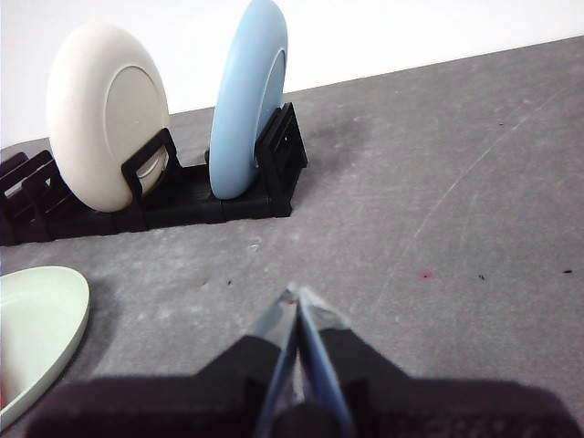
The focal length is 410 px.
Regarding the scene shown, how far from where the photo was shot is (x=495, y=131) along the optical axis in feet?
1.47

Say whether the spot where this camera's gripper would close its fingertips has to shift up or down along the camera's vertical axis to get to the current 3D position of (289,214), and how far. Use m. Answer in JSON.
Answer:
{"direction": "up", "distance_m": 0.029}

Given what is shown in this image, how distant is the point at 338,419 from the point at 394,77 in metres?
0.69

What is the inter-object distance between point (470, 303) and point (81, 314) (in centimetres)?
28.7

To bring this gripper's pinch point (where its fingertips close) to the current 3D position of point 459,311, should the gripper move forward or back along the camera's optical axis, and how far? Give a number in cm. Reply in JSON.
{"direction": "forward", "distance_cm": 13.2}

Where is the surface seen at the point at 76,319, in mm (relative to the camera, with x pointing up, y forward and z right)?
(-82, 332, -179)

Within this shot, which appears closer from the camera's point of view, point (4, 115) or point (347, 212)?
point (347, 212)

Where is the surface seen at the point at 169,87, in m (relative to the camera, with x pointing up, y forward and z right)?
(0.256, 0.808, -0.254)

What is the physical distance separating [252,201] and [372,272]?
0.15 meters

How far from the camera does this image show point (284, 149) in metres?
0.43

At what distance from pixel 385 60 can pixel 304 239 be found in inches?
18.65

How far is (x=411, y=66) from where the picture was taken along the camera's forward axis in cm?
71.4

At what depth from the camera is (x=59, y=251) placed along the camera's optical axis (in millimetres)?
467

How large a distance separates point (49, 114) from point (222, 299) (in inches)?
8.60

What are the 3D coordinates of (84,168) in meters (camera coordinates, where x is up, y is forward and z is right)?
(0.046, 0.388, -0.202)

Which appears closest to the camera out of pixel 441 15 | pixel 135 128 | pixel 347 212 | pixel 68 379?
pixel 68 379

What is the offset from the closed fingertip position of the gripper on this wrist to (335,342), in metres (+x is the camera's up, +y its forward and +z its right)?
(-0.002, -0.041, 0.008)

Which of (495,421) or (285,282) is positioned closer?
(495,421)

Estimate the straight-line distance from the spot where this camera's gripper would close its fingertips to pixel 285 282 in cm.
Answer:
19.8

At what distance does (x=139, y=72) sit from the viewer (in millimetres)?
442

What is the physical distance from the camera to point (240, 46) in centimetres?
32.1

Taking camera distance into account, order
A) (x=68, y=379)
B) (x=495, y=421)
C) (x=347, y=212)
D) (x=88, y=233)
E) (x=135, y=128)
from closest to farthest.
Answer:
(x=495, y=421), (x=68, y=379), (x=347, y=212), (x=135, y=128), (x=88, y=233)

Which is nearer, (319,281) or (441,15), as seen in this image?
(319,281)

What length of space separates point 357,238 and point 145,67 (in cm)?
30.1

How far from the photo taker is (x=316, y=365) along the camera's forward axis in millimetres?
95

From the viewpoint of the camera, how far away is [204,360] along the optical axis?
28.3cm

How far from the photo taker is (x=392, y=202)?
387 mm
